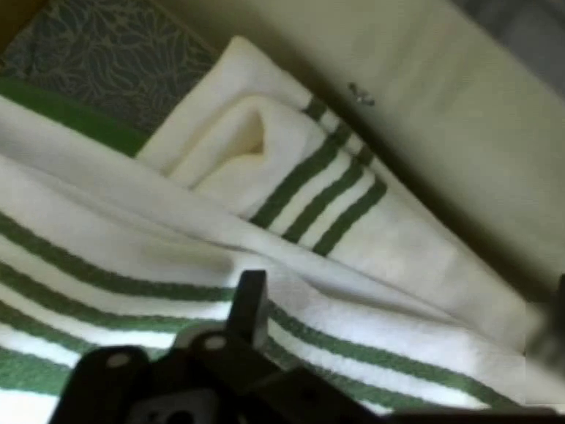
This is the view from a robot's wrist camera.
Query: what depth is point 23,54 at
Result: Somewhere near 10.0 in.
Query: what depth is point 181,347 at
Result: Somewhere near 4.6 in.
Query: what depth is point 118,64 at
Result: Somewhere near 10.1 in.
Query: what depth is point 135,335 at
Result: Somewhere near 6.3 in.
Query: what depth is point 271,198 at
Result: Somewhere near 6.8 in.
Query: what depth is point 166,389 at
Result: Somewhere near 4.3 in.
